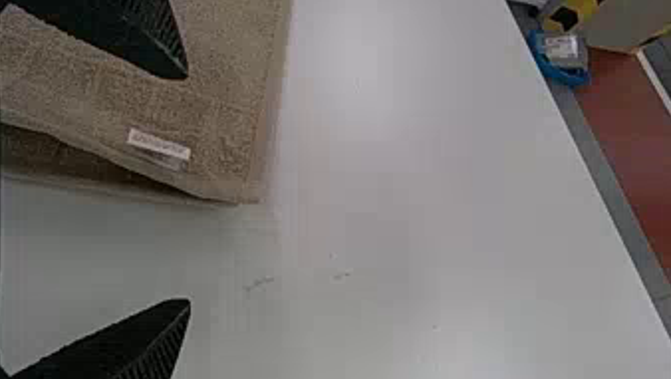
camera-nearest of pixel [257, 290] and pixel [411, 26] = pixel [257, 290]
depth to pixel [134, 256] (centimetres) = 21.2
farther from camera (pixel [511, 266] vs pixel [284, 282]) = pixel [511, 266]
